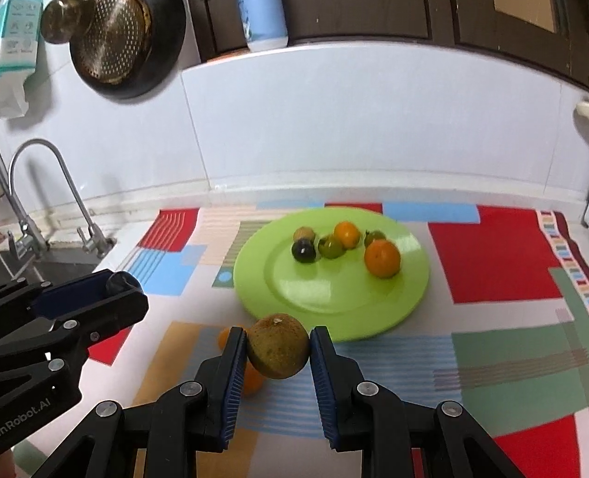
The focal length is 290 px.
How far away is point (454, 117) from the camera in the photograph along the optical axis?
0.331 m

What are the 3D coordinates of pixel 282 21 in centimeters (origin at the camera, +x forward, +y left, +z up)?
(30.8, 1.1, 29.9)

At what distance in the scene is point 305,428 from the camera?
186mm

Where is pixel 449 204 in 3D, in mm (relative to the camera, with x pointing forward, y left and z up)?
(390, -237, 55)

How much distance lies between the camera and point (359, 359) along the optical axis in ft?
0.762

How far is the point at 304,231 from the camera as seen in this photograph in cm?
35.3

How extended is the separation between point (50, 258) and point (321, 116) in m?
0.651

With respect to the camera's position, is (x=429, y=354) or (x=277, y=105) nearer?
(x=429, y=354)

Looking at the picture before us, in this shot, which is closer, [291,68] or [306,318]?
[306,318]

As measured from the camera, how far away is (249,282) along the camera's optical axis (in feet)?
0.999

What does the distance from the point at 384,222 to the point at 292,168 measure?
0.521 ft

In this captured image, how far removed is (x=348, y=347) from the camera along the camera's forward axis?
24.4 cm

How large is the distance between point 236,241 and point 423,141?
0.996ft

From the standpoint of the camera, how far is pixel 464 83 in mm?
298

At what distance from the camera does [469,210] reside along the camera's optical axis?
0.377 meters

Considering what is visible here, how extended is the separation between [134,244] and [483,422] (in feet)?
1.742

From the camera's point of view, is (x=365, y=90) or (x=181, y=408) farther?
(x=365, y=90)
